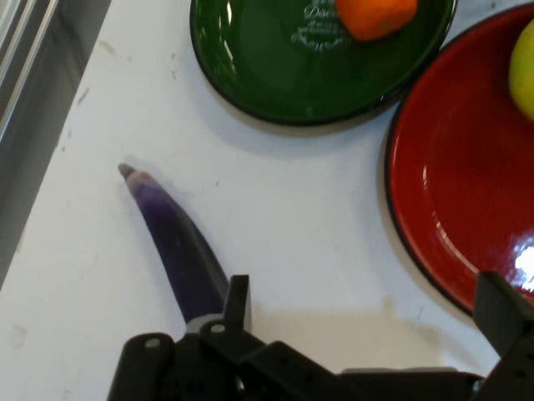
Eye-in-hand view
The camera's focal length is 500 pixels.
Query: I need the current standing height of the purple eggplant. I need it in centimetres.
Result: 3.8 cm
